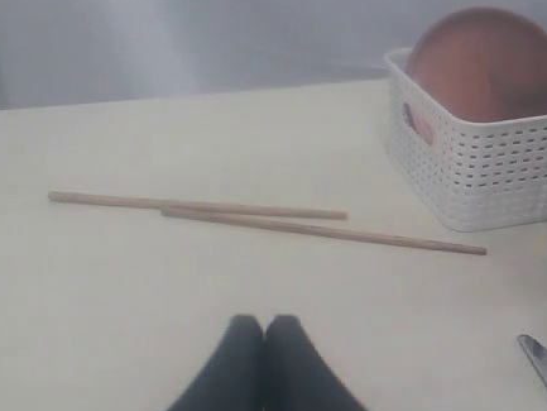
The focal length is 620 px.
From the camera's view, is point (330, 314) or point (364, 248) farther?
point (364, 248)

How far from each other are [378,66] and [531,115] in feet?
1.09

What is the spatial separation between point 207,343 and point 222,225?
0.407 feet

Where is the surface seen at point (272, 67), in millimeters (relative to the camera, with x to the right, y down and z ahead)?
(-2, -167, 755)

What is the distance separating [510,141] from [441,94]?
7.8cm

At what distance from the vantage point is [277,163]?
55.3 cm

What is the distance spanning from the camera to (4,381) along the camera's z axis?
34.9 centimetres

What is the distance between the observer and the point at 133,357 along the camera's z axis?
361 mm

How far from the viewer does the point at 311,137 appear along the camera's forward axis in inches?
23.41

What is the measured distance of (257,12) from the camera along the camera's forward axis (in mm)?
716

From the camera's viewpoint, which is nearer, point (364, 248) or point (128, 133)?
point (364, 248)

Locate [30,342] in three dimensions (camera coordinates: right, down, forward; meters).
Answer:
(-0.145, 0.082, 0.374)

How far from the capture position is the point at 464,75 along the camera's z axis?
48.2 cm

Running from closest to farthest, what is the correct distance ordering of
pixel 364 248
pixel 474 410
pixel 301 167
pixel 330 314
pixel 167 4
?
pixel 474 410, pixel 330 314, pixel 364 248, pixel 301 167, pixel 167 4

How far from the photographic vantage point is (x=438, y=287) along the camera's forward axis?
406mm

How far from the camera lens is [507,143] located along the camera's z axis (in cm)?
42.4

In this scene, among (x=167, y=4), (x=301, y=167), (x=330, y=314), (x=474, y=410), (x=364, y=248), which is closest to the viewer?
(x=474, y=410)

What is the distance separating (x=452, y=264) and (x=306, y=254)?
0.10 metres

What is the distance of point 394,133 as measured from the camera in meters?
0.53

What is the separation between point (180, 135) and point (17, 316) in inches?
10.34

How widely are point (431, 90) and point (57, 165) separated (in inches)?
13.06

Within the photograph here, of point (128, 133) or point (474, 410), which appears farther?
point (128, 133)

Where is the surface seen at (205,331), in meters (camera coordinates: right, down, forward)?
(-0.041, 0.077, 0.377)
